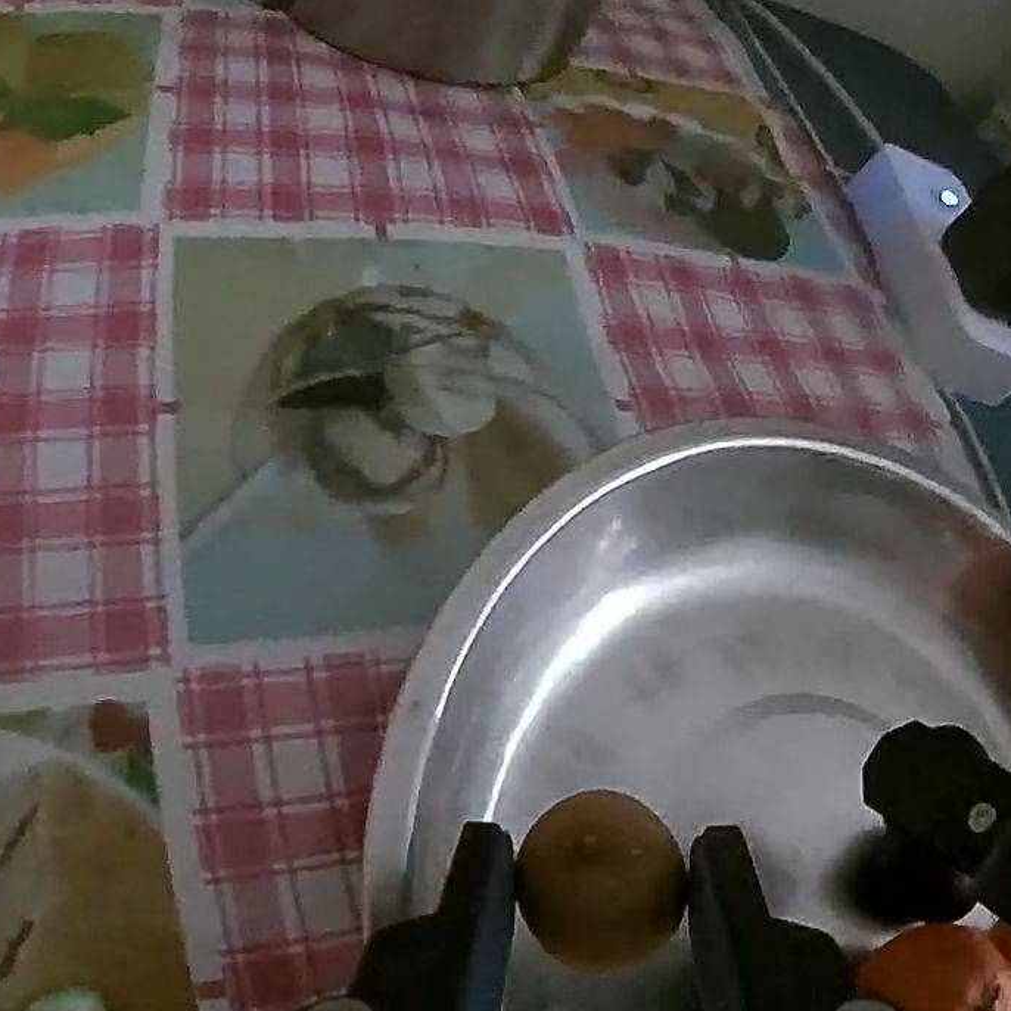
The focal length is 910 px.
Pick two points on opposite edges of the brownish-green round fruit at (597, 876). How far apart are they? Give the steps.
Physical span ~ 2.6 cm
Edges: (557, 803), (643, 959)
Span in pixels = sqrt((643 - 557)**2 + (959 - 803)**2) = 178 px
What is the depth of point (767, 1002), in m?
0.084
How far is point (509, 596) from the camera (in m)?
0.169
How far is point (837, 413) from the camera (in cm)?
28.0
